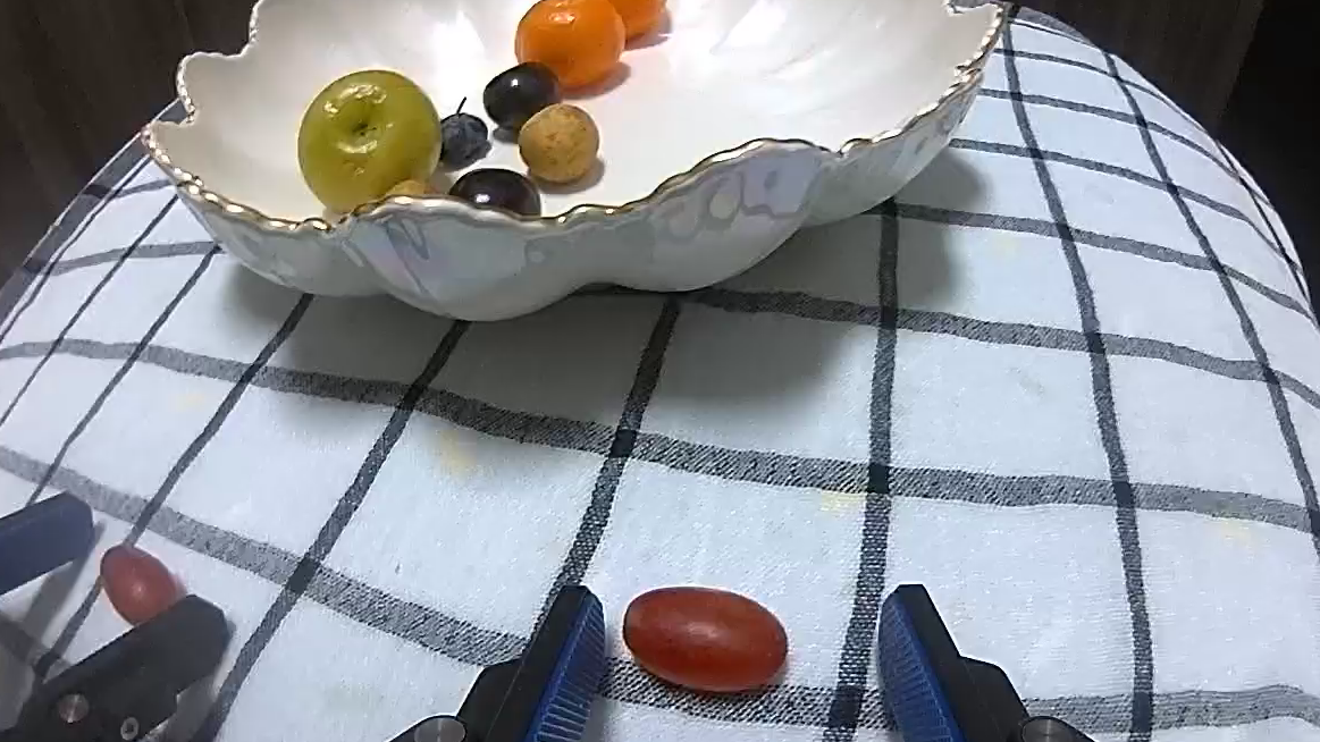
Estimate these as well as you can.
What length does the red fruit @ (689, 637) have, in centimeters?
2.9 cm
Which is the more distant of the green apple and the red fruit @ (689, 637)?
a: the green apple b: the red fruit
a
